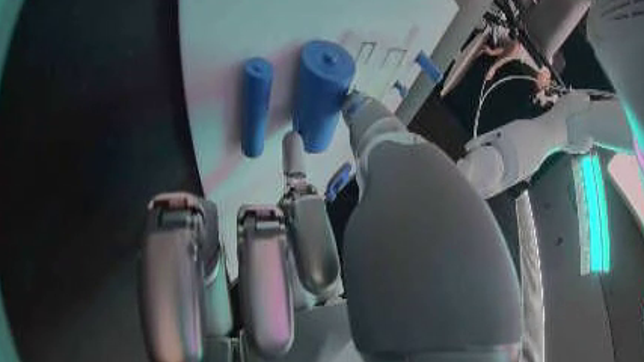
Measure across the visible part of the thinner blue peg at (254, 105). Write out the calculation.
Actual span ≈ 5.0 cm
Edges: (251, 157), (258, 58)
Apparent span = √((258 - 251)² + (157 - 58)²) = 99 px
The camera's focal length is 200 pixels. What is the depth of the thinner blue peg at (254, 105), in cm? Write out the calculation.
Distance = focal length × actual span / apparent span = 200 × 5.0 / 99 = 10.1 cm
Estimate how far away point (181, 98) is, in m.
0.073
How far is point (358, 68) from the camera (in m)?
0.148
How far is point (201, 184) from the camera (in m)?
0.115
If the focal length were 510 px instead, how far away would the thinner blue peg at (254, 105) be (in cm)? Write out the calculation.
Distance = focal length × actual span / apparent span = 510 × 5.0 / 99 = 25.8 cm
